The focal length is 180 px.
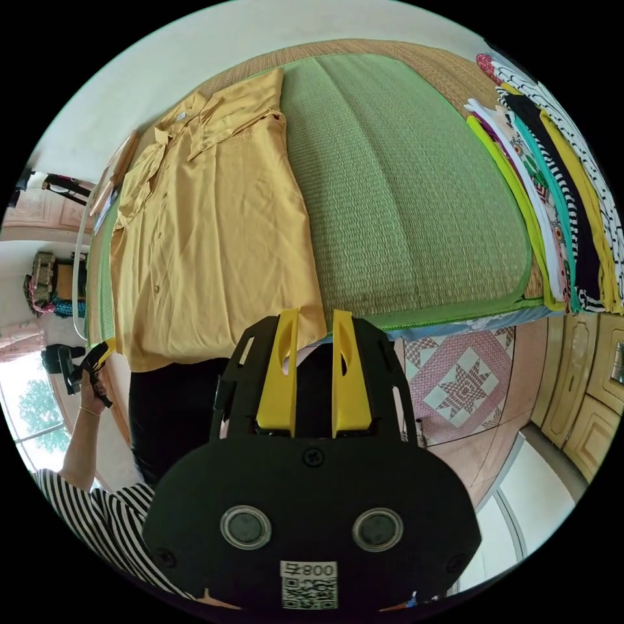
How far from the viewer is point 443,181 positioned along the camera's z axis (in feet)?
0.698

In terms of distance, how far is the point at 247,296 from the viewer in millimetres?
289

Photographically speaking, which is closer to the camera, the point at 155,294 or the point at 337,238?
the point at 337,238

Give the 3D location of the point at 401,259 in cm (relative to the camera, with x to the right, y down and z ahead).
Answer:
(12.1, -8.4, 23.5)

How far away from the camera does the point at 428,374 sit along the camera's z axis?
93.1 cm

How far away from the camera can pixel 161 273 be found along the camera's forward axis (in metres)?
0.341

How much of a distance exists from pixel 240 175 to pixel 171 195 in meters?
0.238

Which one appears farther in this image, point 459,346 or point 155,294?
point 459,346

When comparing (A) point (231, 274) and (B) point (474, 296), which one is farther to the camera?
(A) point (231, 274)

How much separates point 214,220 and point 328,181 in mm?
231

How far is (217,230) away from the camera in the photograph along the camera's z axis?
301mm

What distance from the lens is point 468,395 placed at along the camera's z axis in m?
0.864

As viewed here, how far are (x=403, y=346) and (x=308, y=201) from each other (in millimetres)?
934

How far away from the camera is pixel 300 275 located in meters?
0.256

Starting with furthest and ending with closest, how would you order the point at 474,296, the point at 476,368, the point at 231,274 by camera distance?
the point at 476,368 > the point at 231,274 > the point at 474,296

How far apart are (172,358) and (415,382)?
114.4 cm

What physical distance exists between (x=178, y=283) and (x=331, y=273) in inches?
12.96

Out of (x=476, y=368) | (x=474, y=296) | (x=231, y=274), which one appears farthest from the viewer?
(x=476, y=368)

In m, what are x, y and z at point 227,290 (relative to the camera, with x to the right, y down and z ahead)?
(-0.157, -0.049, 0.298)

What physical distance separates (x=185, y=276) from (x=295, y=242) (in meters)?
0.252

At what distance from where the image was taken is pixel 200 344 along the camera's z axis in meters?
0.320

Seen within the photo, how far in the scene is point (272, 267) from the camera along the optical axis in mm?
277

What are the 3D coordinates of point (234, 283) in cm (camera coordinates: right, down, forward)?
(-14.0, -6.1, 29.4)
